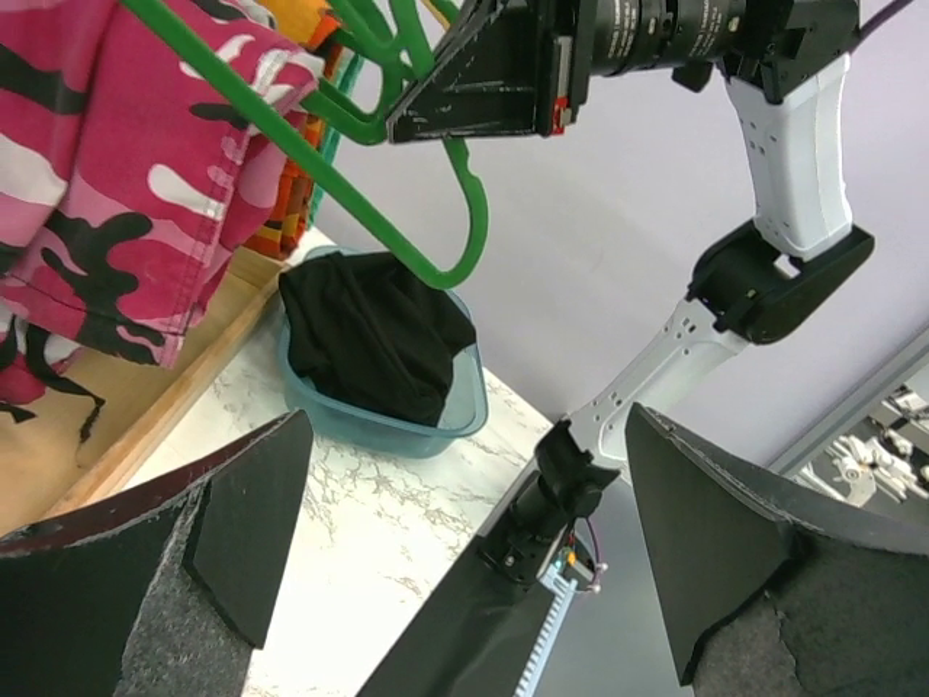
Query: Please tell me the depth of the point at [102, 189] as seen from the camera.
Result: 332 millimetres.
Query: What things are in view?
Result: Pink and orange camouflage fabric, a green hanger, a blue tub with black cloth, a wooden box, a marbled surface, and a black and white robot arm.
Query: How big is the sideways gap from the hand to the point at [102, 189], and which way?
Result: Left by 217 millimetres.
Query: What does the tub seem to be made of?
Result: Translucent plastic
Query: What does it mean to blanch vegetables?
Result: Boil briefly, then chill quickly
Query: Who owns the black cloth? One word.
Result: Unknown
